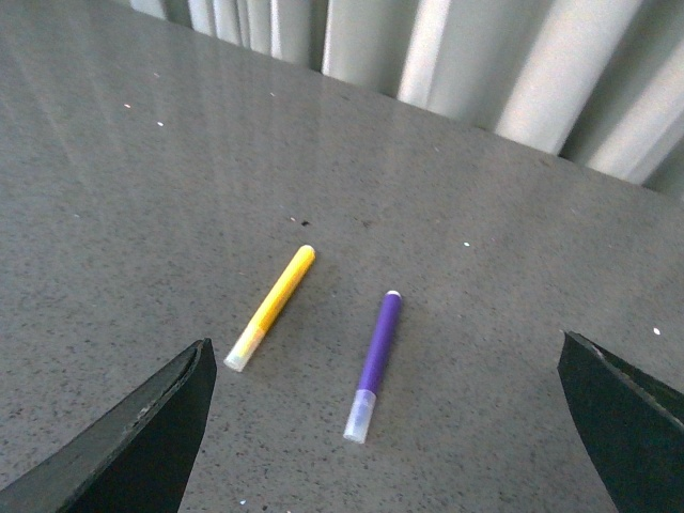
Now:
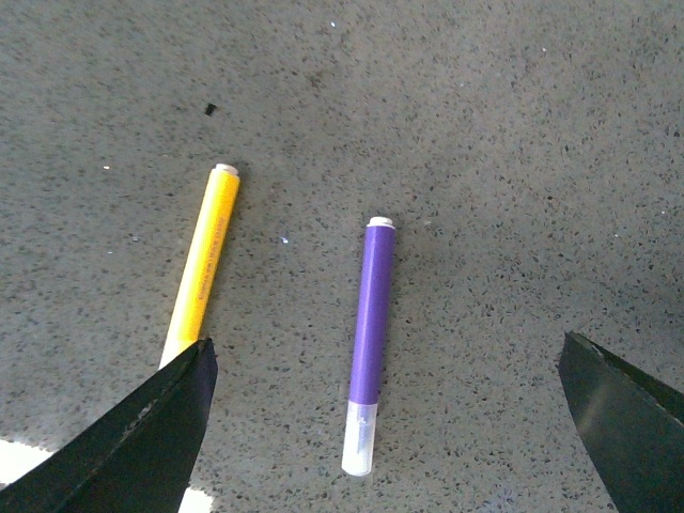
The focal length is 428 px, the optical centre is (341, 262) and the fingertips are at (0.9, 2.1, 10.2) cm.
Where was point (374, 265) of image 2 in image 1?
[386, 313]
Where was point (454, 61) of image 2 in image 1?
[443, 233]
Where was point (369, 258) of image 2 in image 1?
[384, 308]
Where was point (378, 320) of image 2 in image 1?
[384, 344]
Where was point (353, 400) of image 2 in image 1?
[360, 388]
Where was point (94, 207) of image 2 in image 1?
[222, 252]
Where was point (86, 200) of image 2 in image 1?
[218, 247]
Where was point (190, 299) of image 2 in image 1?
[269, 308]
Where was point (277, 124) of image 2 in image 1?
[341, 238]
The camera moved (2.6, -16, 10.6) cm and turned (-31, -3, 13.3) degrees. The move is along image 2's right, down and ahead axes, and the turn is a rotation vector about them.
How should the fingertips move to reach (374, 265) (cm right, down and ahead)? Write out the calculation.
Match in image 1: (386, 313)
Lens distortion: small
Without the rotation = (386, 313) rotated by (31, 3, -13.3) degrees = (397, 55)
Disparity in y = 55 - 265 = -210 px
Pixels from centre = 55 - 262 = -207 px
Depth = (focal length * move down - pixels from centre * move ahead) / disparity = (428 * (-16) - (-207) * 10.6) / (-210) = (-6848 - (-2194.2)) / (-210) = -4653.8 / (-210) = 22.2 cm
Right of the camera = (x - centre x) * depth / focal length = (374 - 341) * 22.2 / 428 = 1.7 cm
Down from the camera = (y - centre y) * depth / focal length = (265 - 262) * 22.2 / 428 = 0.2 cm
From the fingertips = (right, down, depth) - fingertips = (1.7, 0.2, 22.2) - (0.9, 2.1, 10.2) = (0.8, -1.9, 12.0) cm
If I closed now, would that point be between the fingertips? no
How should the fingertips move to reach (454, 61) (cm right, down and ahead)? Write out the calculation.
Match in image 1: (443, 233)
Lens distortion: small
Without the rotation = (443, 233) rotated by (31, 3, -13.3) degrees = (451, -72)
Disparity in y = -72 - 61 = -133 px
Pixels from centre = -72 - 262 = -334 px
Depth = (focal length * move down - pixels from centre * move ahead) / disparity = (428 * (-16) - (-334) * 10.6) / (-133) = (-6848 - (-3540.4)) / (-133) = -3307.6 / (-133) = 24.9 cm
Right of the camera = (x - centre x) * depth / focal length = (454 - 341) * 24.9 / 428 = 6.6 cm
Down from the camera = (y - centre y) * depth / focal length = (61 - 262) * 24.9 / 428 = -11.7 cm
From the fingertips = (right, down, depth) - fingertips = (6.6, -11.7, 24.9) - (0.9, 2.1, 10.2) = (5.7, -13.8, 14.7) cm
If I closed now, would that point be between the fingertips? no
